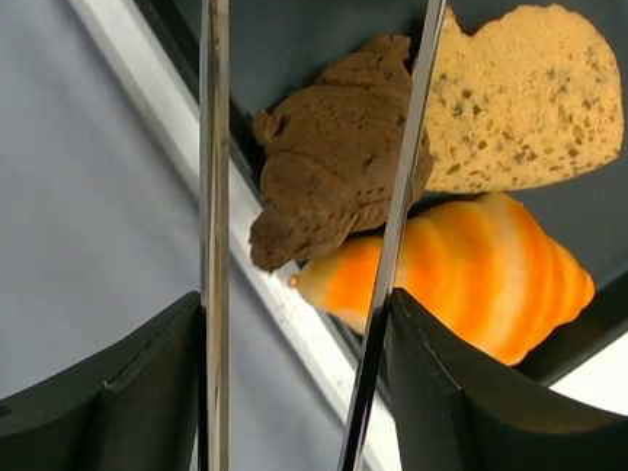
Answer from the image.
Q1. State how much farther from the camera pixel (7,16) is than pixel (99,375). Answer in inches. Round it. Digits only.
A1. 6

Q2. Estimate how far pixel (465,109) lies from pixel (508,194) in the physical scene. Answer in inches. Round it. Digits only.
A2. 2

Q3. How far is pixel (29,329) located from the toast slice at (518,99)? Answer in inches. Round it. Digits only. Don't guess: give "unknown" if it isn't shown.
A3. 10

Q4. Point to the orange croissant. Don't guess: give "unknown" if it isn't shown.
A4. (474,275)

